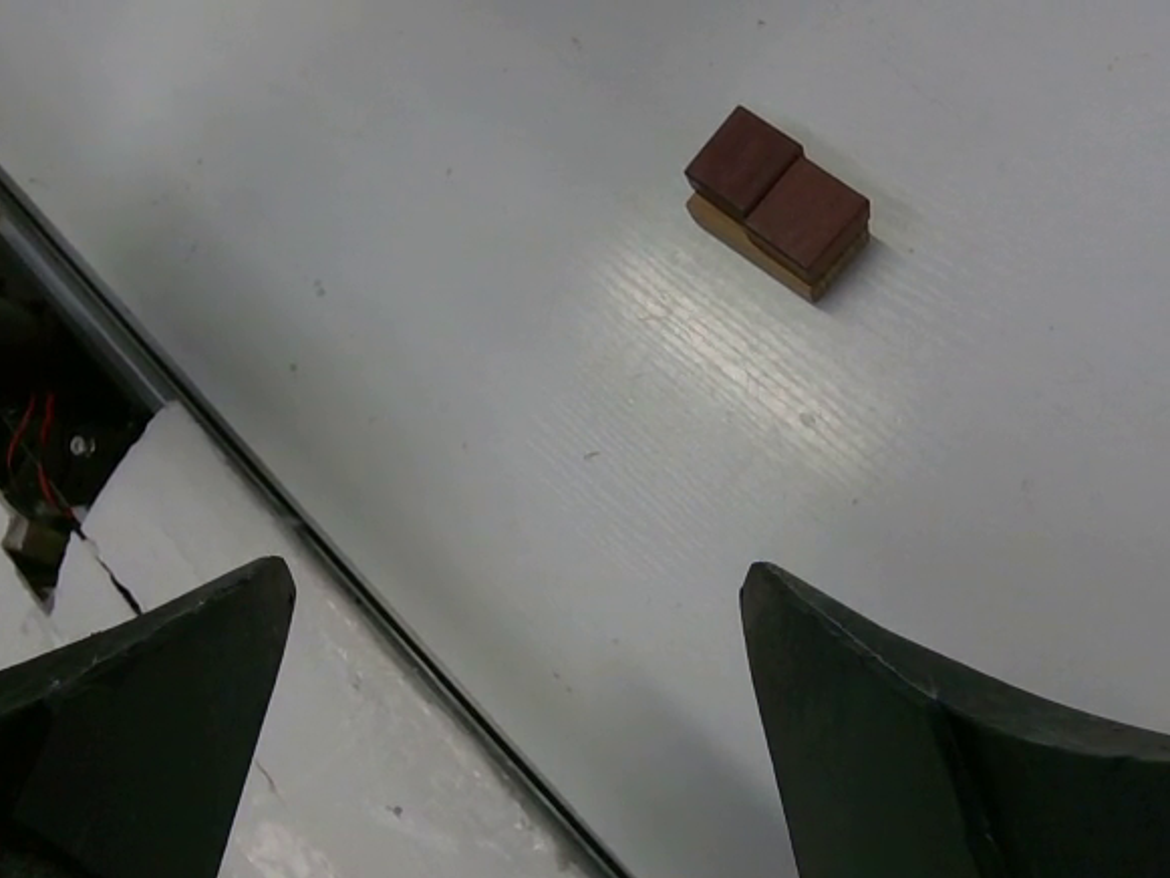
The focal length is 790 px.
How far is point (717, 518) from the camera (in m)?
0.293
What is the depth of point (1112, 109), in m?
0.253
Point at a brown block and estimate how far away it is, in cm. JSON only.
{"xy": [748, 156], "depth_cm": 27.2}
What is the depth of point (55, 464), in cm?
43.2
